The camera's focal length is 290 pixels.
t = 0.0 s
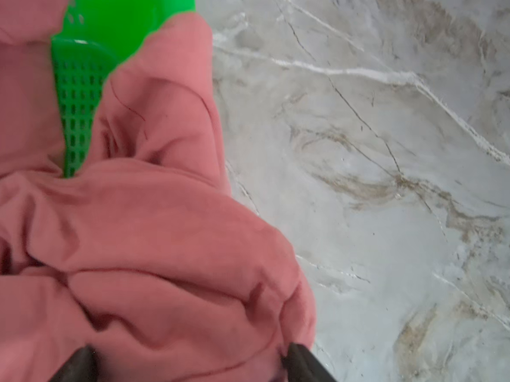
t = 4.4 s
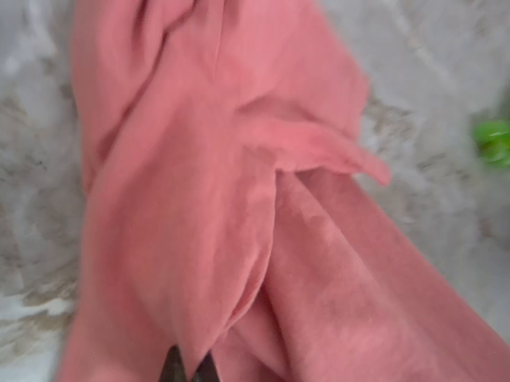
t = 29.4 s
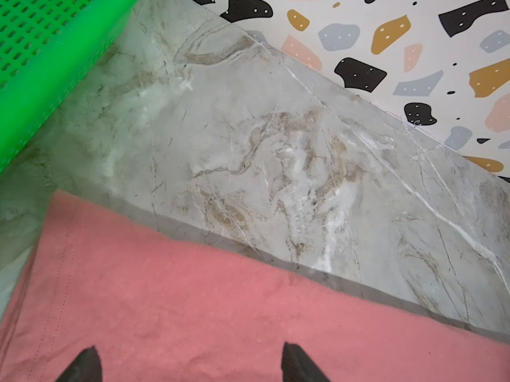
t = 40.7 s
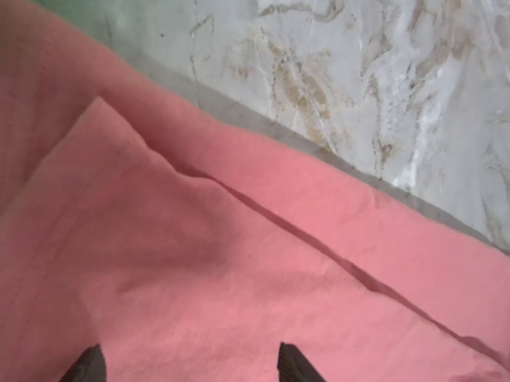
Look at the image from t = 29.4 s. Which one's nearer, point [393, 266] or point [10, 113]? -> Point [10, 113]
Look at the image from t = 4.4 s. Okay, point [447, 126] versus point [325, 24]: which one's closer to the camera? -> Point [325, 24]
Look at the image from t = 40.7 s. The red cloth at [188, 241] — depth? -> About 11.2 cm
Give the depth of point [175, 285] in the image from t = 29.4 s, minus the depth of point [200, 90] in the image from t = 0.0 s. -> 7.9 cm
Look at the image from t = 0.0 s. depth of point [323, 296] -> About 24.4 cm
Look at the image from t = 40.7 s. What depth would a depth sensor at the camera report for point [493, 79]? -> About 27.4 cm
